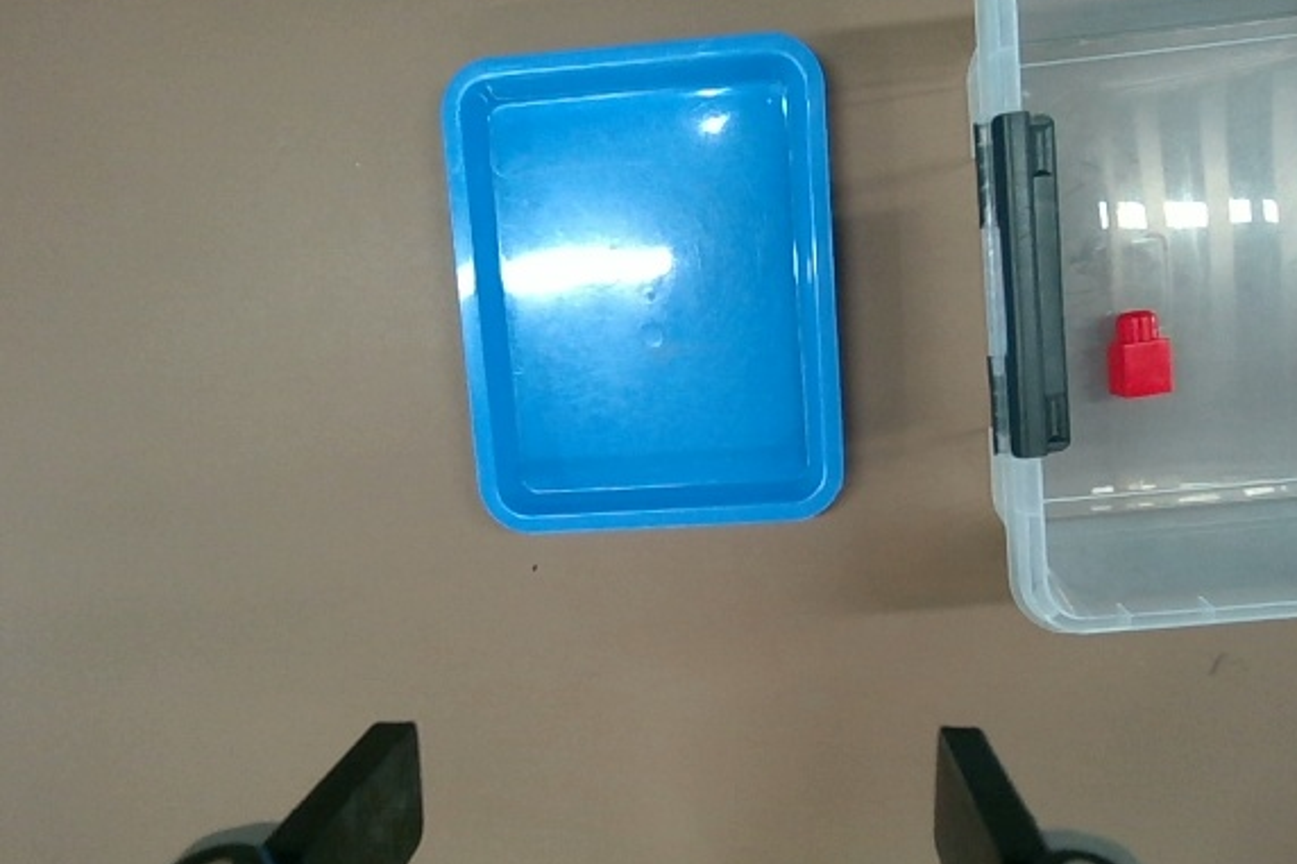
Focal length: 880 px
Operator: Tell me if the blue tray would slide into a 20 cm opening without touching the sides.
A. Yes
B. No
Robot: B.
